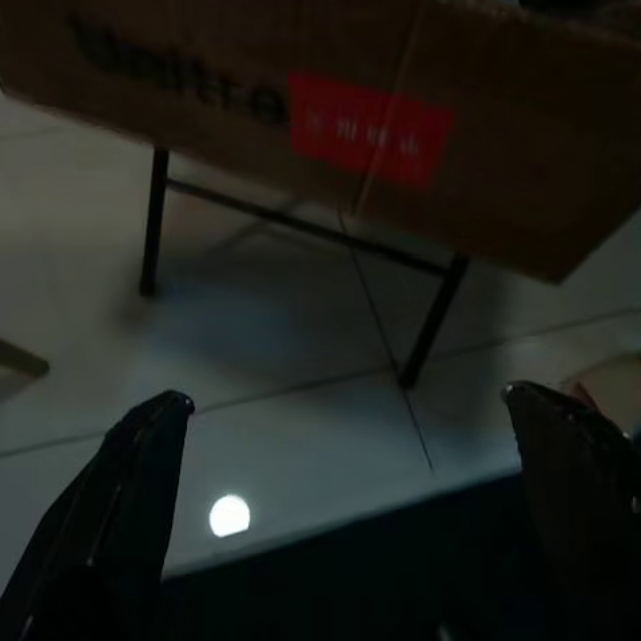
From the viewpoint of this photo, the red label is 13.7 in away.
The longest measurement of the red label is around 4.0 in.
